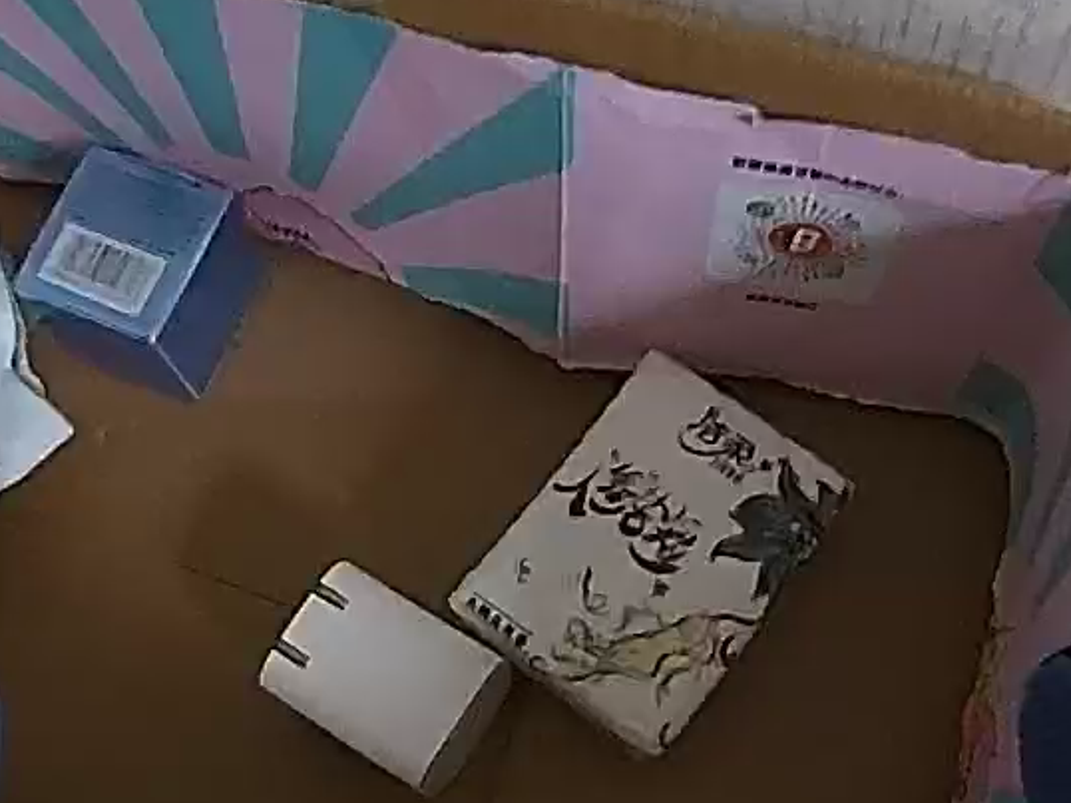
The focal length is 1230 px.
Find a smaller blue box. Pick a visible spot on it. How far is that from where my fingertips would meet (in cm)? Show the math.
Where the fingertips would meet: pixel (505, 622), depth ≈ 12.9 cm
Smaller blue box: pixel (150, 256), depth ≈ 24.6 cm
Forward = object depth − fingertip depth = 24.6 − 12.9 = 11.7 cm
Right of the fingertips ≈ -7.2 cm
Down from the fingertips ≈ -4.2 cm
Distance = √(forward² + right² + down²) = √(11.7² + (-7.2)² + (-4.2)²) = 14.4 cm
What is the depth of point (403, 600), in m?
0.214
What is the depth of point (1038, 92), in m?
0.179
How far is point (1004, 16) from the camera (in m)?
0.169
